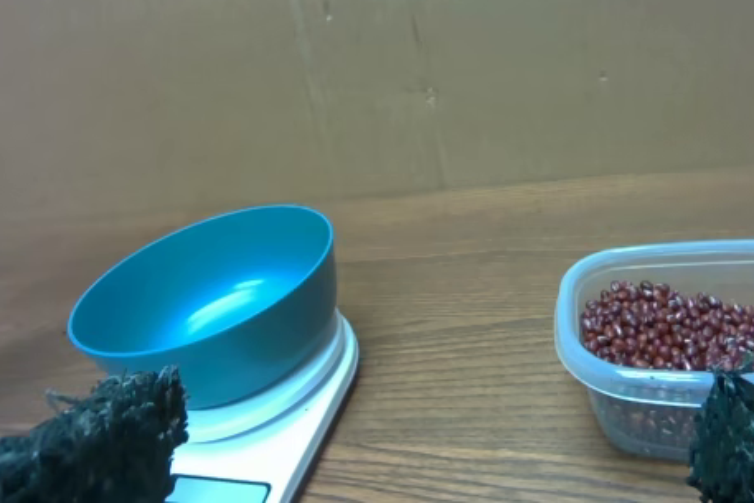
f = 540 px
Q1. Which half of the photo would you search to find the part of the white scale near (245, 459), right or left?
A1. Left

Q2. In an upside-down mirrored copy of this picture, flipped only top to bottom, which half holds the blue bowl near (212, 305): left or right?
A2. Left

